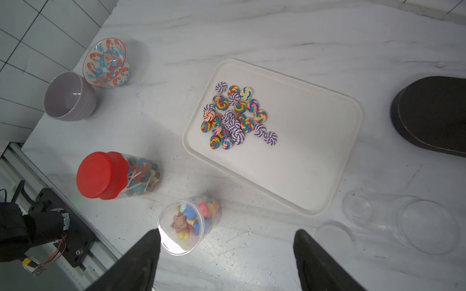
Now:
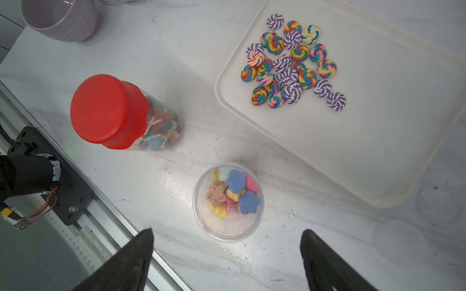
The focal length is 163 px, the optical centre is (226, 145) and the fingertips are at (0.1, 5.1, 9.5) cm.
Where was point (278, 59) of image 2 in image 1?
[225, 114]
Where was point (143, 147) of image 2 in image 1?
[130, 194]
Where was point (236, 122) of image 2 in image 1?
[201, 163]
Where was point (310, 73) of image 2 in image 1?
[248, 121]
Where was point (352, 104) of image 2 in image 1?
[282, 139]
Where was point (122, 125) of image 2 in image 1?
[109, 184]
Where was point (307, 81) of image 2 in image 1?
[247, 127]
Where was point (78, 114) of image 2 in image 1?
[80, 180]
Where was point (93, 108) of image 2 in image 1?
[91, 175]
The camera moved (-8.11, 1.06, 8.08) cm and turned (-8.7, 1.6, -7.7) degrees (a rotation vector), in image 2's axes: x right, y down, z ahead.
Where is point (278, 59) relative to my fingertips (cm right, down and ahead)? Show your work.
Same point in image 1: (225, 114)
Lens distortion: small
Without the rotation = (225, 114) rotated by (8.7, -1.6, 7.7) degrees = (226, 87)
Parallax in x = 226 - 278 = -52 px
Pixels from centre = 226 - 226 = 0 px
Depth = (focal length * move right - pixels from centre * move ahead) / parallax = (163 * (-8.11) - 0 * 8.08) / (-52) = (-1321.93 - 0) / (-52) = -1321.93 / (-52) = 25.4 cm
Right of the camera ~ 8.2 cm
Down from the camera ~ -12.5 cm
From the fingertips = (right, down, depth) - fingertips = (8.2, -12.5, 25.4) - (0.1, 5.1, 9.5) = (8.1, -17.6, 15.9) cm
Between the fingers? no
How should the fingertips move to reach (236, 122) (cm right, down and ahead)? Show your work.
Same point in image 1: (201, 163)
Lens distortion: small
Without the rotation = (201, 163) rotated by (8.7, -1.6, 7.7) degrees = (196, 134)
Parallax in x = 196 - 236 = -40 px
Pixels from centre = 196 - 226 = -30 px
Depth = (focal length * move right - pixels from centre * move ahead) / parallax = (163 * (-8.11) - (-30) * 8.08) / (-40) = (-1321.93 - (-242.4)) / (-40) = -1079.53 / (-40) = 27.0 cm
Right of the camera ~ 1.6 cm
Down from the camera ~ -3.6 cm
From the fingertips = (right, down, depth) - fingertips = (1.6, -3.6, 27.0) - (0.1, 5.1, 9.5) = (1.5, -8.7, 17.5) cm
Between the fingers? no
